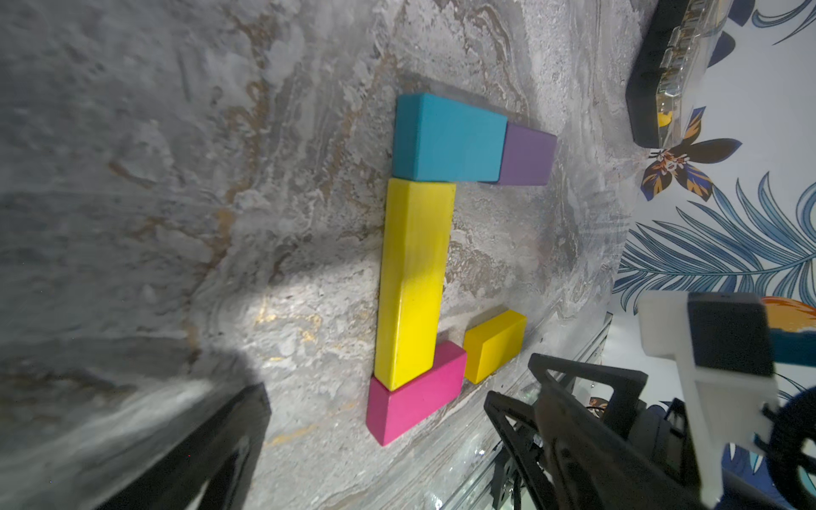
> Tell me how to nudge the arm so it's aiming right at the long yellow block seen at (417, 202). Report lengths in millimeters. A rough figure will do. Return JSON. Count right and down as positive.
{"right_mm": 6, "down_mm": -50}
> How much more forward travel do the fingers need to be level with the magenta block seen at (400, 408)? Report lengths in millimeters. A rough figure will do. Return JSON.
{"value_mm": 27}
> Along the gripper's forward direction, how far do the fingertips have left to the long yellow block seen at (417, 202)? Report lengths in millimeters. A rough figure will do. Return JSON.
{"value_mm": 45}
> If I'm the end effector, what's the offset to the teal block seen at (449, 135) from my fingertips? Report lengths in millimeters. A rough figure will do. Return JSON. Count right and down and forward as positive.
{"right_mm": 19, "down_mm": -72, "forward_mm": 57}
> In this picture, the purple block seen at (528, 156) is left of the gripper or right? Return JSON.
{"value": "right"}
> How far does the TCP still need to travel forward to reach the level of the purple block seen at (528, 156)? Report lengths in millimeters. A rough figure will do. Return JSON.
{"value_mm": 101}
